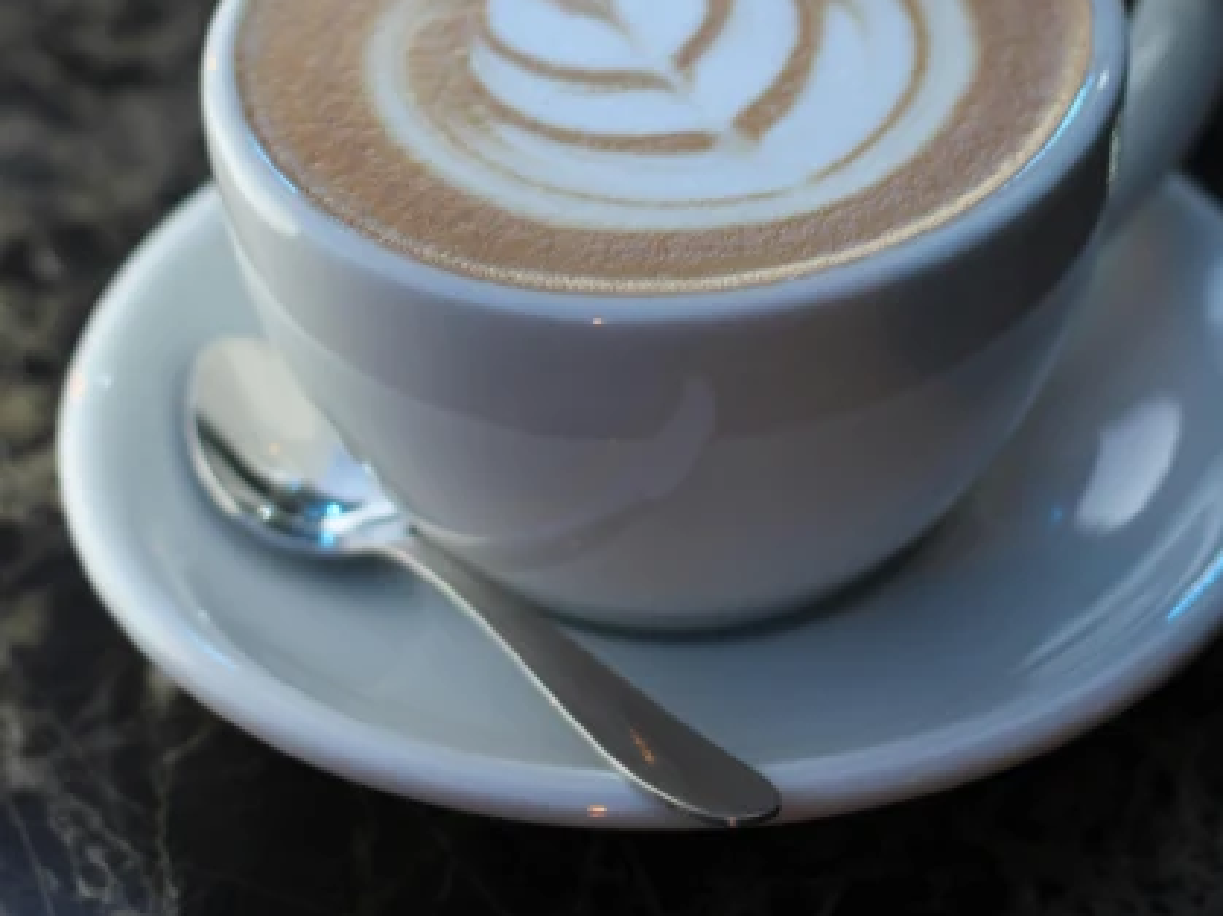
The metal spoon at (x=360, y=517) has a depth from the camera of 50.9 centimetres.
